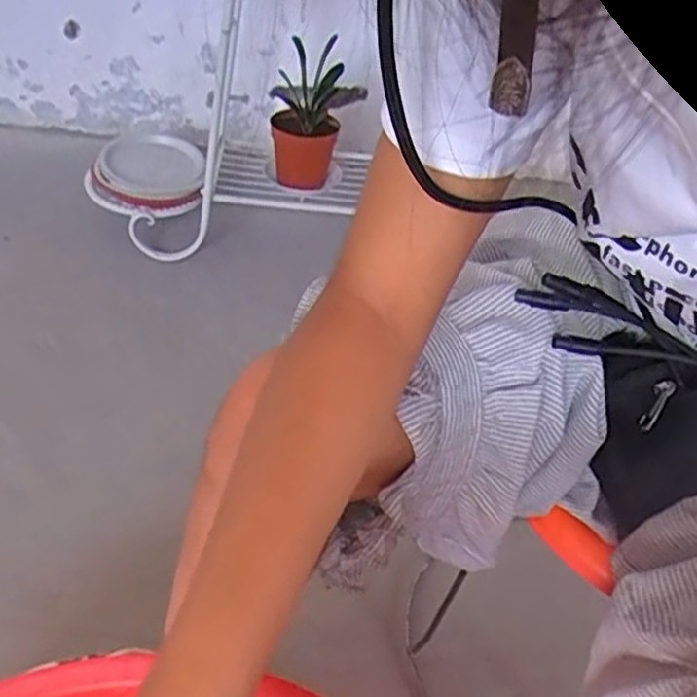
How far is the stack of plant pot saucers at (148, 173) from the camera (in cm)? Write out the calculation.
Edge pixels: (92, 166), (203, 184)
Real size ~ 19.1 cm
Apparent size = sqrt((203 - 92)**2 + (184 - 166)**2) = 112 px
Focal length ~ 730 px
Depth = focal length * real size / apparent size = 730 * 19.1 / 112 = 124.5 cm
